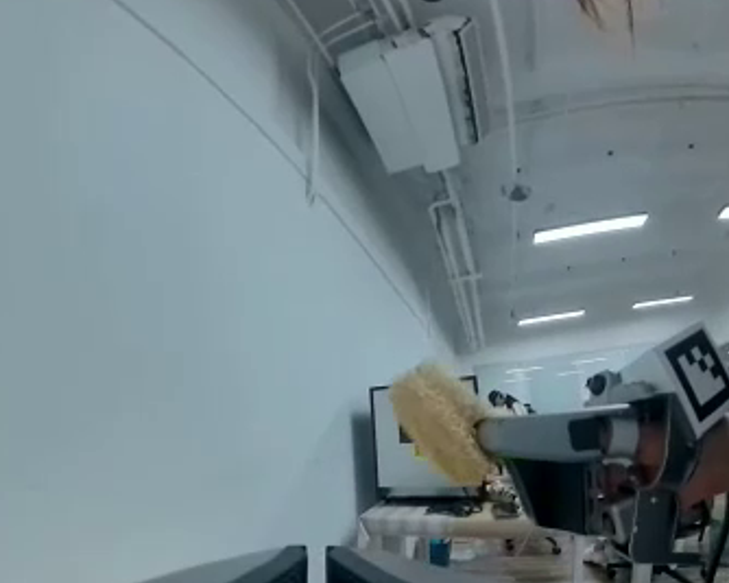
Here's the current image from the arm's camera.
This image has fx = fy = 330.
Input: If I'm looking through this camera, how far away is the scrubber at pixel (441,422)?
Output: 200 mm.
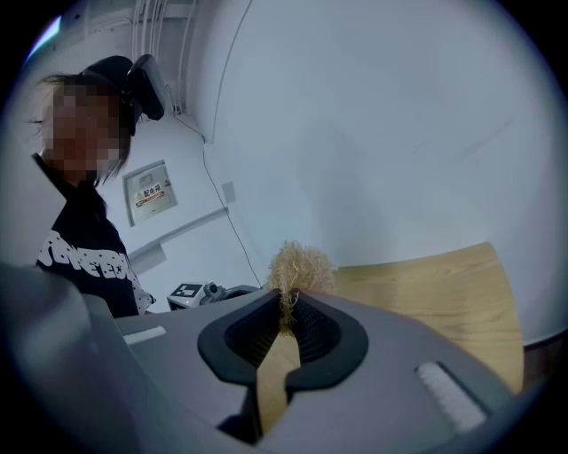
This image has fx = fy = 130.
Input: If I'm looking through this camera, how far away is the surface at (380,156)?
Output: 308 mm.
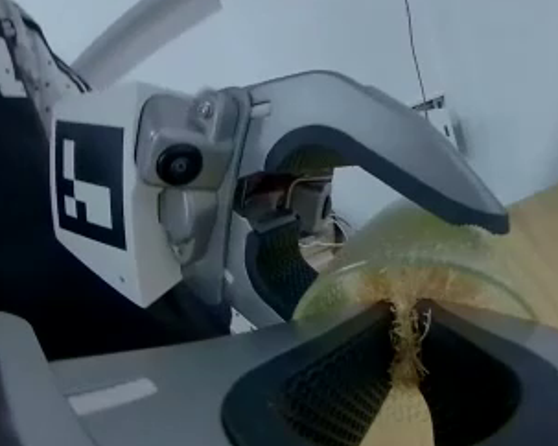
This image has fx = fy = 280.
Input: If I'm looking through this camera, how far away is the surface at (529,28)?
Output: 299 mm.
